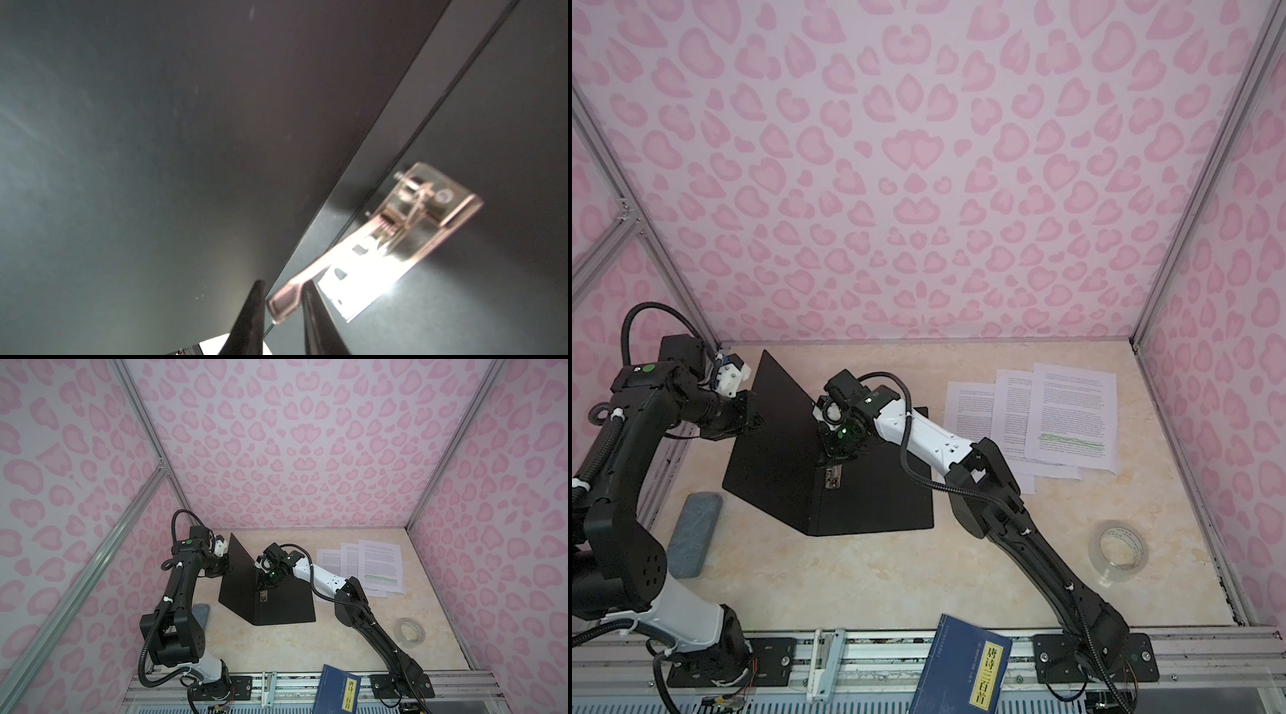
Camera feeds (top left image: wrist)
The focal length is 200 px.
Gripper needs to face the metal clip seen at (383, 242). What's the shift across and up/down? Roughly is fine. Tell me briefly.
Shift 6 centimeters right and 1 centimeter up.
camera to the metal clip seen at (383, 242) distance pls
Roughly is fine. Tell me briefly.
It's about 11 centimeters away.
